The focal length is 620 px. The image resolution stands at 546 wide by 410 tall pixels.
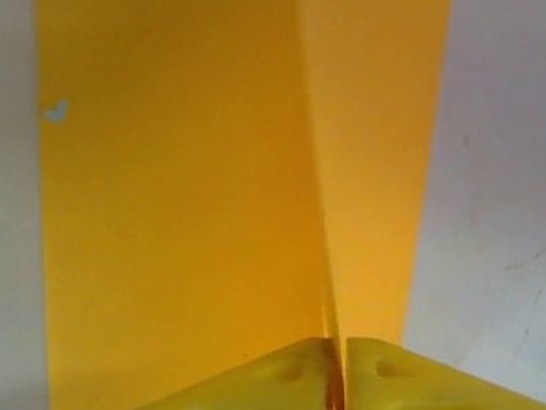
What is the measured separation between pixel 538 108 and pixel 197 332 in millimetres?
132

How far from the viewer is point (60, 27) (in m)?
0.092

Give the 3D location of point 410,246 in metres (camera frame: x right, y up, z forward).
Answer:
(0.038, -0.011, 0.169)

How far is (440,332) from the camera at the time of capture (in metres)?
0.195

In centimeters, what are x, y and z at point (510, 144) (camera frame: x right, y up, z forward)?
(7.5, 1.9, 18.7)

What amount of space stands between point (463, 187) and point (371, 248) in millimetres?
40

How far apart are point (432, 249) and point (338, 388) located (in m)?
0.101

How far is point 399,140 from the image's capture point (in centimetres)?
15.1

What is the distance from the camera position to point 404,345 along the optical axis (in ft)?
0.601

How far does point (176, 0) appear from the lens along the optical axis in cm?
10.2

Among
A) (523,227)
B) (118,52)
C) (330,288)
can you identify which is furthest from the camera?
(523,227)

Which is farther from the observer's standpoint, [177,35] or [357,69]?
[357,69]

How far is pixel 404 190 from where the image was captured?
0.159 metres

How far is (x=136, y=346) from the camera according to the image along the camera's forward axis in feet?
0.397

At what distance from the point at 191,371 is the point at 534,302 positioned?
15.7cm

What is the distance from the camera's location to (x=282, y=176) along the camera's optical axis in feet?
0.427

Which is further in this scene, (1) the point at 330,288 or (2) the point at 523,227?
(2) the point at 523,227

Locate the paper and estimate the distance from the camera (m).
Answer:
(190, 158), 0.115 m
